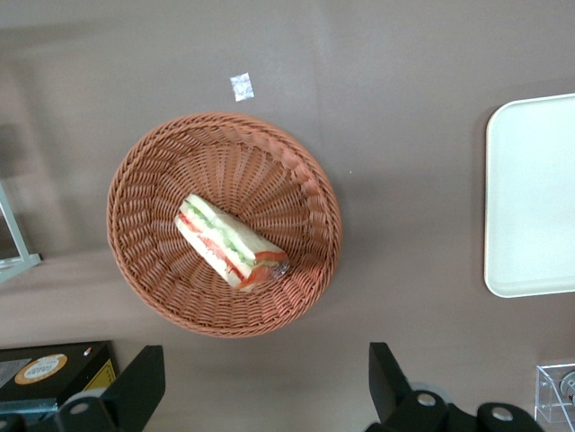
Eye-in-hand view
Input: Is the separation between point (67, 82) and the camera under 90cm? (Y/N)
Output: Y
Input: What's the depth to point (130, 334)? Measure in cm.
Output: 53.8cm
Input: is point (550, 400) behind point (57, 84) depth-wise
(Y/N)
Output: Y
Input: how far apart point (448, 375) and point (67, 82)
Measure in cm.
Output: 67.4cm
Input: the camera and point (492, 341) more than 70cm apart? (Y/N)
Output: N
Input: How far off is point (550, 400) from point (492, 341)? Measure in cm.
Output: 13.9cm
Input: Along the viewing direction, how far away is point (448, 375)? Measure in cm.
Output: 53.1cm
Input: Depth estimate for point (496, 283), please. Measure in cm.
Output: 48.1cm
